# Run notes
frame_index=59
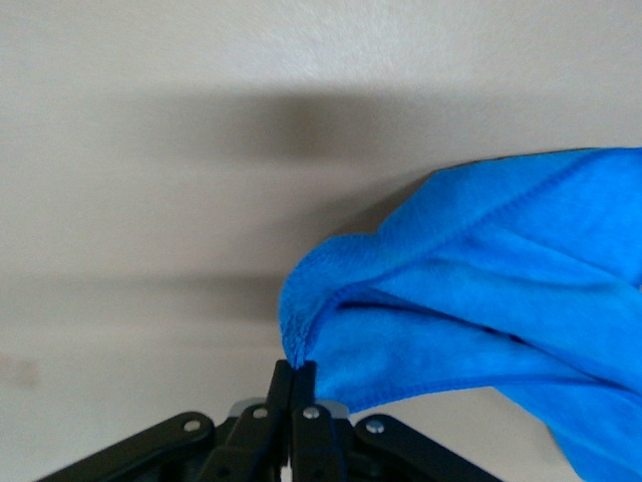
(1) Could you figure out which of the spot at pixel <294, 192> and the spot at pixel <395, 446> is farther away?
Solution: the spot at pixel <294, 192>
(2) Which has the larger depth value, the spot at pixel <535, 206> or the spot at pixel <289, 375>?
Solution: the spot at pixel <535, 206>
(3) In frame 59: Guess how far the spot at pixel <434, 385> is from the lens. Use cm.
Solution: approximately 19 cm
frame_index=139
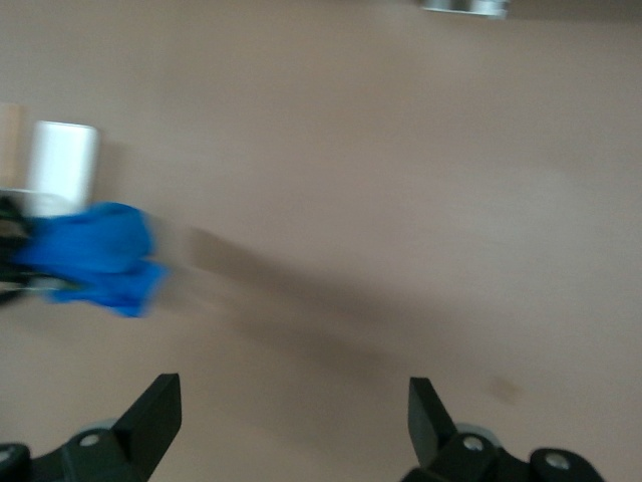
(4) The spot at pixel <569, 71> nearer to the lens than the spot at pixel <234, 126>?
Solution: yes
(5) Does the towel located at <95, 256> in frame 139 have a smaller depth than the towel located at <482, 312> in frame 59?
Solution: no
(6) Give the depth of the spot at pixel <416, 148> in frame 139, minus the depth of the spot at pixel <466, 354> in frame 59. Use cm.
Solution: 28 cm
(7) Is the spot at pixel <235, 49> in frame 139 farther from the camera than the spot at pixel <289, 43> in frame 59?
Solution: yes
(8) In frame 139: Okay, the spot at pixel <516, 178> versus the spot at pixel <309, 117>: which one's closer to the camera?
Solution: the spot at pixel <516, 178>
